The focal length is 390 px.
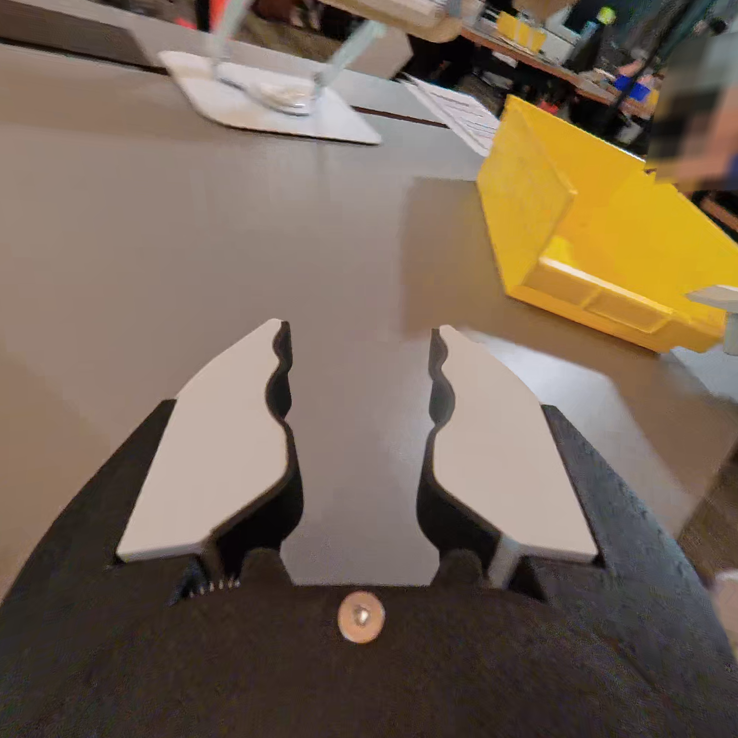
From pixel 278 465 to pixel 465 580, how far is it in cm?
3.9

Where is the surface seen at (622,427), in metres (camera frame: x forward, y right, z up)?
(0.300, 0.194, -0.044)

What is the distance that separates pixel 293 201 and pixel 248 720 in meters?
0.347

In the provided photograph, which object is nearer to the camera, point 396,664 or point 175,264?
point 396,664

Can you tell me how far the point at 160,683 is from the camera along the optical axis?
46 millimetres

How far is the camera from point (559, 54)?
372.5 centimetres

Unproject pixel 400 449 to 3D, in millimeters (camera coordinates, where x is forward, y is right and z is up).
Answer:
(214, 17, -43)

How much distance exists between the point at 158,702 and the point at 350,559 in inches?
5.28

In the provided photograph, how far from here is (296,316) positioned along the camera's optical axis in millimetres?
247

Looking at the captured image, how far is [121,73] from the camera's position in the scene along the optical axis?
36.0cm

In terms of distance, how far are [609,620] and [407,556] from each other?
0.445 feet

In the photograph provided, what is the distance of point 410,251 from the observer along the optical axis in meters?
0.349

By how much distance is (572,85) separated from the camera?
262.2 cm

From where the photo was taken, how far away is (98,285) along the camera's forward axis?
20.7cm

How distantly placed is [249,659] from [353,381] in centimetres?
18.6

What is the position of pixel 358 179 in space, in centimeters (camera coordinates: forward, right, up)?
(40.4, -1.2, 20.4)

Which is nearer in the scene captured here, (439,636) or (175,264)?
(439,636)

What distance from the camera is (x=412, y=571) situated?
17.7 centimetres

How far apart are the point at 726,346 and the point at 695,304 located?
0.054 meters

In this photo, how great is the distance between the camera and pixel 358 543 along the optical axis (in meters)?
0.175
